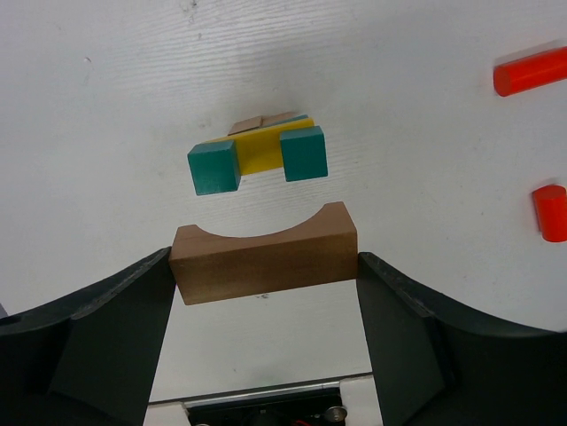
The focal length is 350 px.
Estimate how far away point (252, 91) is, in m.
0.284
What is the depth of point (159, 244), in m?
0.345
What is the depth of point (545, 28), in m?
0.265
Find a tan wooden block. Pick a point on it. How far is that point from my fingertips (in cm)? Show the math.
Where the fingertips would meet: pixel (267, 258), depth ≈ 14.9 cm
Tan wooden block: pixel (213, 266), depth ≈ 13.8 cm
Forward = object depth - fingertip depth = 13.8 - 14.9 = -1.1 cm
Right of the fingertips ≈ -2.1 cm
Down from the fingertips ≈ 0.2 cm
Total distance = sqrt(forward^2 + right^2 + down^2) = sqrt((-1.1)^2 + (-2.1)^2 + 0.2^2) = 2.4 cm
